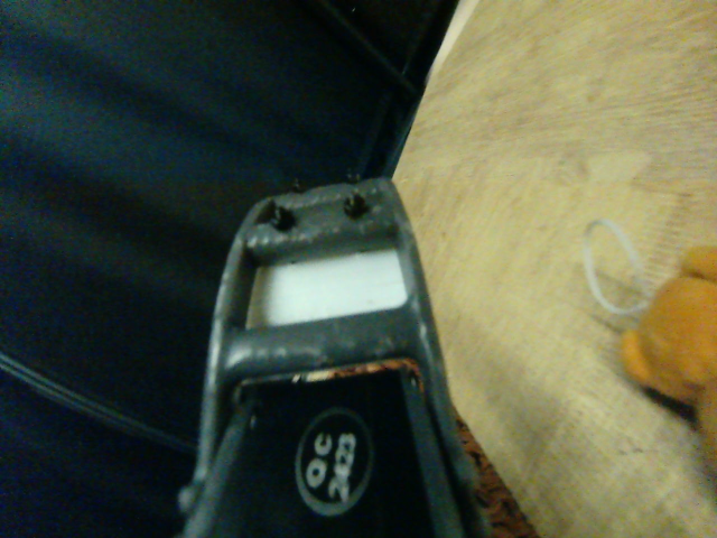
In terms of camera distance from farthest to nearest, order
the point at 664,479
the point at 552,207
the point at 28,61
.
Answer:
the point at 28,61 → the point at 552,207 → the point at 664,479

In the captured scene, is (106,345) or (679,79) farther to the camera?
(106,345)

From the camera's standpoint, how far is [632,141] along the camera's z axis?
0.18 metres

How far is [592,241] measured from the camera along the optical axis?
189mm

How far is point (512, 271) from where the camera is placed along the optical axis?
9.82 inches

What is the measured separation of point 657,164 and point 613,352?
99 millimetres

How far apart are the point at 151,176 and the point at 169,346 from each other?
0.34 metres

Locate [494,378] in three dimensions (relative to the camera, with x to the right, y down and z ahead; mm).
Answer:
(122, 95, 232)

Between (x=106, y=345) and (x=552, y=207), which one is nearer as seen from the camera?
(x=552, y=207)

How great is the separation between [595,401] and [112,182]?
0.75 metres

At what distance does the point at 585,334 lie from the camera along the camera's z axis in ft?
0.58

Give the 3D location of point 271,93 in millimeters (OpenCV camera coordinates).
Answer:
(-101, -308, 712)

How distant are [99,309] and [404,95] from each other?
0.77 metres

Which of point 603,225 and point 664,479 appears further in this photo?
point 603,225

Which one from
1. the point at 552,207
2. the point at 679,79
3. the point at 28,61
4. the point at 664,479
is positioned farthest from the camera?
the point at 28,61

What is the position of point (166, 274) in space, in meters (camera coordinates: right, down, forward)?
(-0.305, 0.065, 0.685)

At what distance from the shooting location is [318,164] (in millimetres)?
745

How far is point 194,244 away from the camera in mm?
695

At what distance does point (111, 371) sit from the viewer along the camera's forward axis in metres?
0.66

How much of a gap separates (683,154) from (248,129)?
26.35 inches

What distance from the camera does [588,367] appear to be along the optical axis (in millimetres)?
168

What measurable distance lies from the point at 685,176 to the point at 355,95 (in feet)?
2.23

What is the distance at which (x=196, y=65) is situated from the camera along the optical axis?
67.4cm
